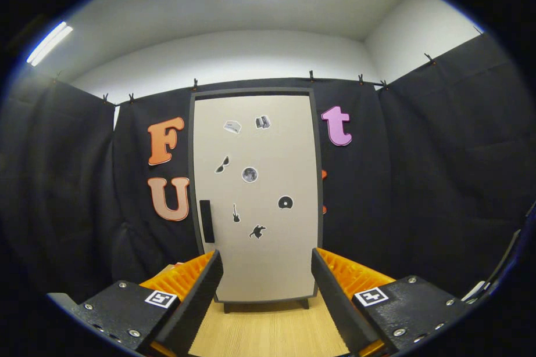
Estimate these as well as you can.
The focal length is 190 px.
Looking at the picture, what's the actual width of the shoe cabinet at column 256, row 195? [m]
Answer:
roughly 0.369 metres
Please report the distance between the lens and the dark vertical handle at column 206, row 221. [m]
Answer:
roughly 0.473 metres
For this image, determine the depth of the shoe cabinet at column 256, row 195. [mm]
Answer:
roughly 500 millimetres
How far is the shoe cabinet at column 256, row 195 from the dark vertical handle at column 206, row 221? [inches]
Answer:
roughly 6.1 inches
